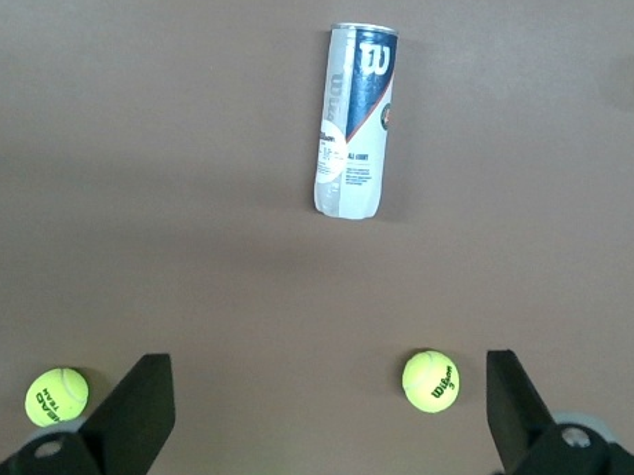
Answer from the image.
alignment move for the can? I need it in meters. Just the number. Count right and down as positive.
[+0.006, -0.087]

Along the line the hand is pointing, how far ahead of the fingertips does the can lie? I need it in meters. Just the number.
0.410

